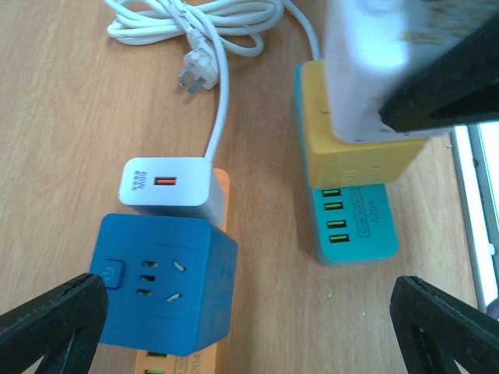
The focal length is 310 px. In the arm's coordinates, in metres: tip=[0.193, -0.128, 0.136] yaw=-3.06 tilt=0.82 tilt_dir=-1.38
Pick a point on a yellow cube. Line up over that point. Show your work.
Yellow cube: at (337, 164)
Spot straight below the gripper: (271, 296)
Offset right in the image ≈ 0.042 m
Offset up in the image ≈ 0.069 m
Image right, in the arm's axes = (cos(yaw), sin(yaw)) = (cos(-3.06), sin(-3.06)) = (-0.997, -0.082)
Image up, in the arm's axes = (-sin(yaw), cos(yaw)) = (0.082, -0.997)
Move = offset right · image right + offset up · image up = 0.042 · (-0.997, -0.082) + 0.069 · (0.082, -0.997) = (-0.036, -0.072) m
Target = tip + move = (0.193, -0.128) + (-0.036, -0.072) = (0.157, -0.200) m
Length of the move = √((-0.036)² + (-0.072)²) = 0.080 m
Already lined up (within 0.02 m)? 0.080 ≥ 0.02, so no
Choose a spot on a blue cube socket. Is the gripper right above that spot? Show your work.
Blue cube socket: at (167, 268)
Spot straight below the gripper: (271, 296)
Offset right in the image ≈ -0.042 m
Offset up in the image ≈ 0.011 m
Image right, in the arm's axes = (cos(yaw), sin(yaw)) = (cos(-3.06), sin(-3.06)) = (-0.997, -0.082)
Image up, in the arm's axes = (-sin(yaw), cos(yaw)) = (0.082, -0.997)
Move = offset right · image right + offset up · image up = -0.042 · (-0.997, -0.082) + 0.011 · (0.082, -0.997) = (0.043, -0.008) m
Target = tip + move = (0.193, -0.128) + (0.043, -0.008) = (0.236, -0.136) m
Length of the move = √(0.043² + (-0.008)²) = 0.044 m
Lined up (within 0.02 m)? 0.044 ≥ 0.02, so no
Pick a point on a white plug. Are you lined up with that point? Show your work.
White plug: at (160, 186)
Spot straight below the gripper: (271, 296)
Offset right in the image ≈ -0.055 m
Offset up in the image ≈ 0.056 m
Image right, in the arm's axes = (cos(yaw), sin(yaw)) = (cos(-3.06), sin(-3.06)) = (-0.997, -0.082)
Image up, in the arm's axes = (-sin(yaw), cos(yaw)) = (0.082, -0.997)
Move = offset right · image right + offset up · image up = -0.055 · (-0.997, -0.082) + 0.056 · (0.082, -0.997) = (0.059, -0.051) m
Target = tip + move = (0.193, -0.128) + (0.059, -0.051) = (0.252, -0.179) m
Length of the move = √(0.059² + (-0.051)²) = 0.078 m
Lined up (within 0.02 m)? 0.078 ≥ 0.02, so no
